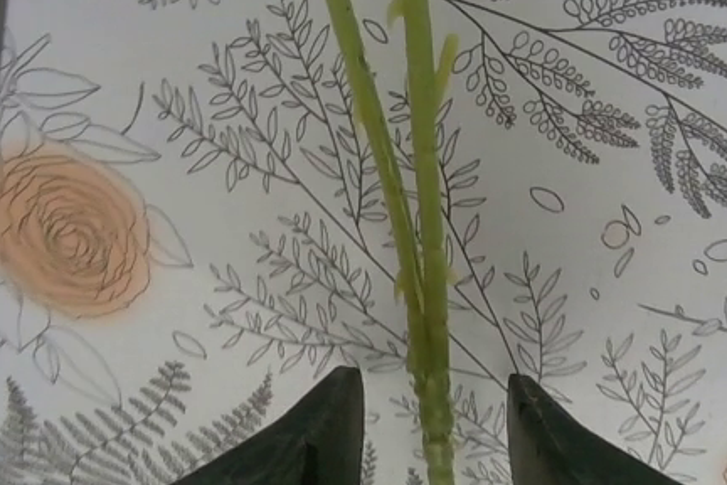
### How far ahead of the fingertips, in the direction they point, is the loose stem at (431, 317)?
1.3 centimeters.

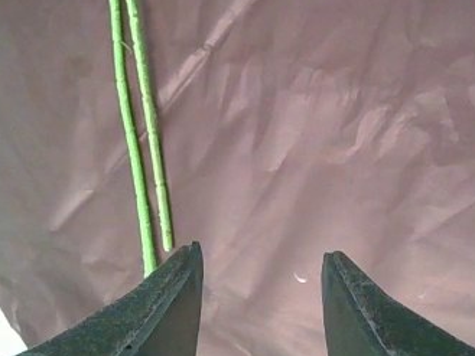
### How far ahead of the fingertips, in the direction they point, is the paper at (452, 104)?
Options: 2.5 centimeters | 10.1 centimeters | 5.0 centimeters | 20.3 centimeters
10.1 centimeters

